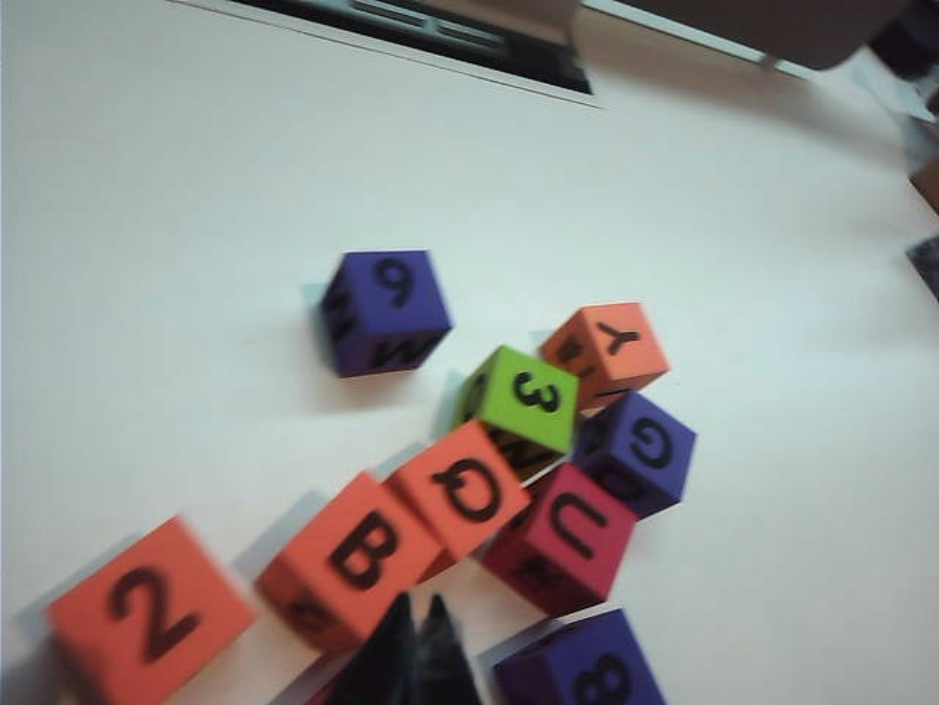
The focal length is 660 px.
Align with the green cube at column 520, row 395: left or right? Right.
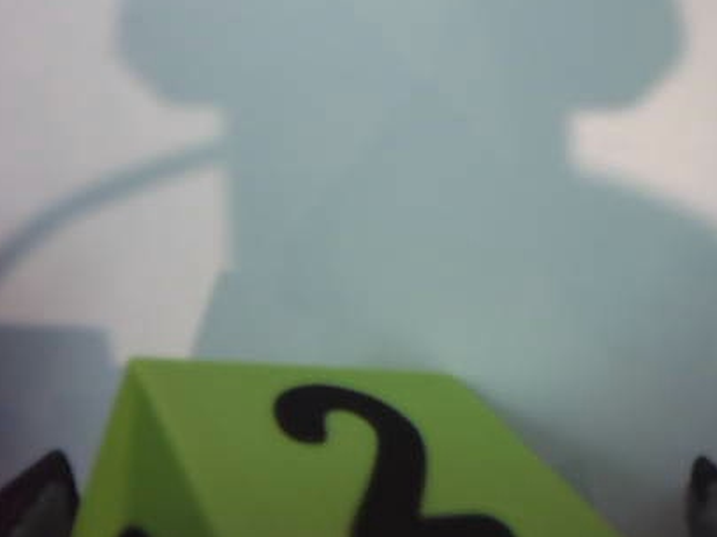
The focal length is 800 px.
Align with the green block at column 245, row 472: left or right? Left.
